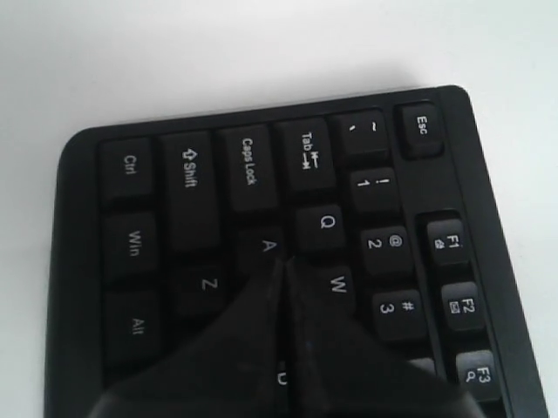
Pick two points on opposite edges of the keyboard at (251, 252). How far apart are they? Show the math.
Actual span ≈ 14.1 cm
Edge pixels: (51, 252), (506, 252)
Span in pixels = 506 - 51 = 455 px
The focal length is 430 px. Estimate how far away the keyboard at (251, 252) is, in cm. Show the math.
Distance = focal length · actual span / span in pixels = 430 · 14.1 / 455 = 13.3 cm
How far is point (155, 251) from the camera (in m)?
0.130
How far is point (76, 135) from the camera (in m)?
0.142
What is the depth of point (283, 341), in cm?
10.4
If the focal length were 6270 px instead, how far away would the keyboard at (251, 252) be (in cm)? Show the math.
Distance = focal length · actual span / span in pixels = 6270 · 14.1 / 455 = 194.3 cm
